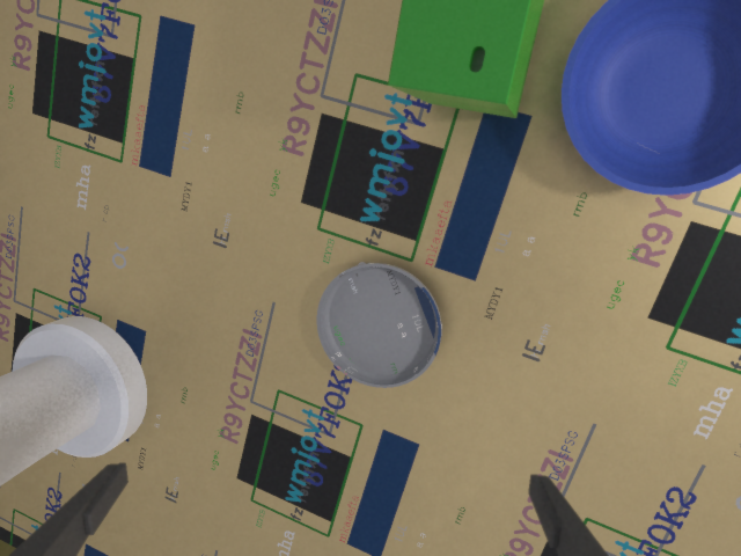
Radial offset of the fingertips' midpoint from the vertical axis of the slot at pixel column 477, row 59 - 10.5 cm
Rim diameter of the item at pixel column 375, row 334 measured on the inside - 6.4 cm
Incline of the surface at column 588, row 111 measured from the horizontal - 48°
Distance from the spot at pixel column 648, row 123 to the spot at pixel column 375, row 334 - 16.2 cm
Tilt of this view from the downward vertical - 21°
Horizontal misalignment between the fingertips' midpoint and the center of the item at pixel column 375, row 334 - 3.6 cm
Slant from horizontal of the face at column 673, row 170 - 54°
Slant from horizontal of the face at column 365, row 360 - 0°
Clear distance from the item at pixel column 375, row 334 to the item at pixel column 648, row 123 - 9.4 cm
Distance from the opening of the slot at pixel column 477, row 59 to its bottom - 0.6 cm
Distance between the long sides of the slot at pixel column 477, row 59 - 0.4 cm
